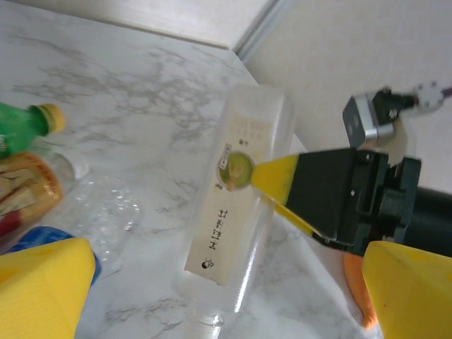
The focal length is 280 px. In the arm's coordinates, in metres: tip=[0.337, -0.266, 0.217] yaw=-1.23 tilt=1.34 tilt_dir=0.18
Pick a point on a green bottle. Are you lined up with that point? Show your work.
Green bottle: at (21, 125)
Spot straight below the gripper: below the image
Error right in the image ≈ -0.120 m
Error up in the image ≈ 0.150 m
Image right, in the arm's axes = (cos(yaw), sin(yaw)) = (cos(-1.23), sin(-1.23)) = (0.334, -0.942)
Image up, in the arm's axes = (-sin(yaw), cos(yaw)) = (0.942, 0.334)
Move = error right · image right + error up · image up = -0.120 · (0.334, -0.942) + 0.150 · (0.942, 0.334) = (0.101, 0.163) m
Target = tip + move = (0.337, -0.266) + (0.101, 0.163) = (0.438, -0.103) m
Length of the move = √(0.101² + 0.163²) = 0.192 m
Lined up (within 0.02 m)? 0.192 ≥ 0.02, so no
